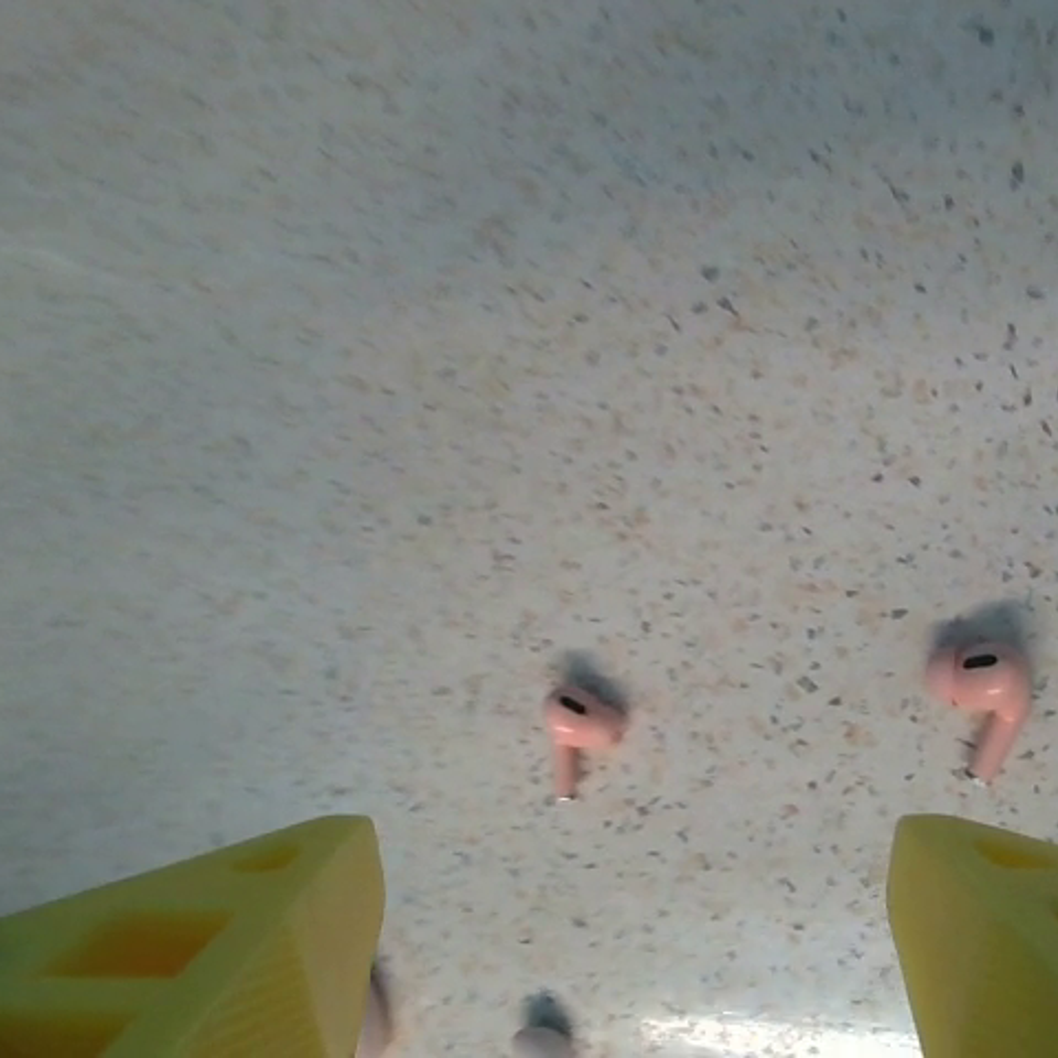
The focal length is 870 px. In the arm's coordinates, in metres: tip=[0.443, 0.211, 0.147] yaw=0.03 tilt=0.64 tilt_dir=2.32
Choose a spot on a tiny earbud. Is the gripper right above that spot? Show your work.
Tiny earbud: pixel (981, 677)
Where the gripper would land: (865, 683)
Offset right in the image ≈ 0.027 m
Offset up in the image ≈ 0.005 m
Image right, in the arm's axes = (cos(yaw), sin(yaw)) = (cos(0.03), sin(0.03)) = (1.000, 0.030)
Image up, in the arm's axes = (-sin(yaw), cos(yaw)) = (-0.030, 1.000)
Move = offset right × image right + offset up × image up = 0.027 × (1.000, 0.030) + 0.005 × (-0.030, 1.000) = (0.027, 0.006) m
Target = tip + move = (0.443, 0.211) + (0.027, 0.006) = (0.470, 0.217) m
Distance to move = √(0.027² + 0.006²) = 0.028 m
Lined up (within 0.02 m)? 0.028 ≥ 0.02, so no
